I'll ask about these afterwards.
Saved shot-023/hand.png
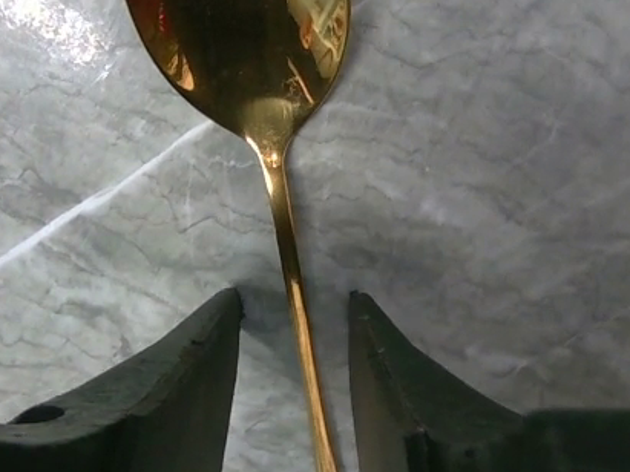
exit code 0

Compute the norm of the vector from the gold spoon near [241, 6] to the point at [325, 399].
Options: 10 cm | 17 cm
10 cm
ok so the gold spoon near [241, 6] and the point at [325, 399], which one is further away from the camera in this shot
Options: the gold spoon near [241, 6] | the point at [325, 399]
the point at [325, 399]
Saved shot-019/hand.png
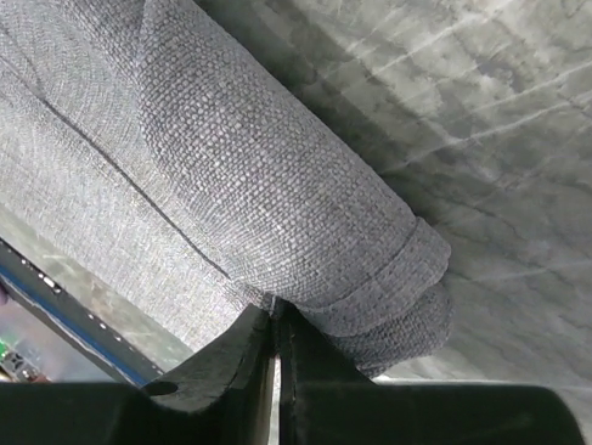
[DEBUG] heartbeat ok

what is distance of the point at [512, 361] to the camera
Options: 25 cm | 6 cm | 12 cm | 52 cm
12 cm
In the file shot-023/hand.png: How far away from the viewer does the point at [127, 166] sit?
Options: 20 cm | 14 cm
14 cm
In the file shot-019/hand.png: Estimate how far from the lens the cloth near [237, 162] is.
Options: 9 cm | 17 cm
9 cm
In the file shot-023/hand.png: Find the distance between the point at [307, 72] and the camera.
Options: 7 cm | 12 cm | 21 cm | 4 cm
12 cm
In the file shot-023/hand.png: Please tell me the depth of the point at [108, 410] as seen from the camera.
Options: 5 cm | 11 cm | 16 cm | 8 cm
8 cm
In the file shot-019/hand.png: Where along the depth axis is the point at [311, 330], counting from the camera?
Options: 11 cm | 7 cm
11 cm
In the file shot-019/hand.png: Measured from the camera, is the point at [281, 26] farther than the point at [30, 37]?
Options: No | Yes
No
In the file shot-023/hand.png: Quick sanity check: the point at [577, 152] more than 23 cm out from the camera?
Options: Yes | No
No
